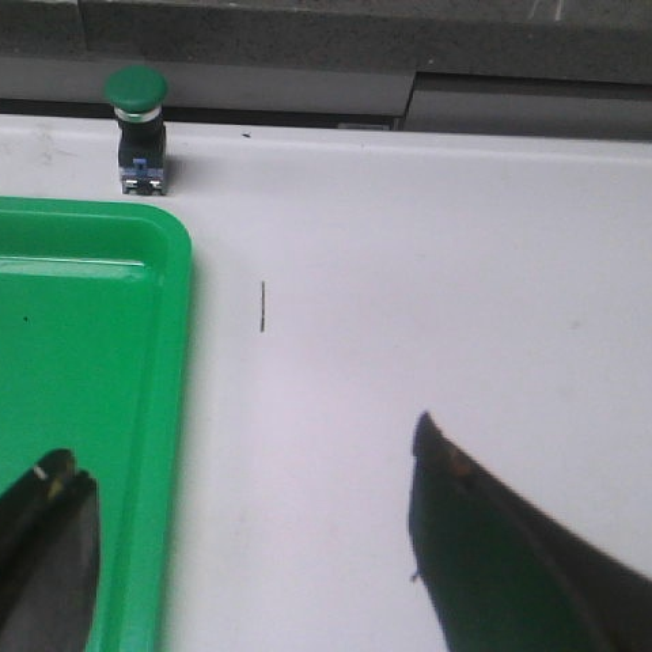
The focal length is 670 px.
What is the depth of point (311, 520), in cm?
32.4
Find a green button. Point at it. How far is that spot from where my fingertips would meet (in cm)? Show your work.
Where the fingertips would meet: at (253, 493), depth: about 11.7 cm
Green button: at (136, 88), depth: about 39.9 cm
Forward = object depth - fingertip depth = 39.9 - 11.7 = 28.2 cm
Right of the fingertips: about -6.2 cm
Down from the fingertips: about -16.4 cm
Distance = sqrt(forward^2 + right^2 + down^2) = sqrt(28.2^2 + (-6.2)^2 + (-16.4)^2) = 33.2 cm
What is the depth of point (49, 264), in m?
0.409
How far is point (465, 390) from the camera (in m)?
0.371
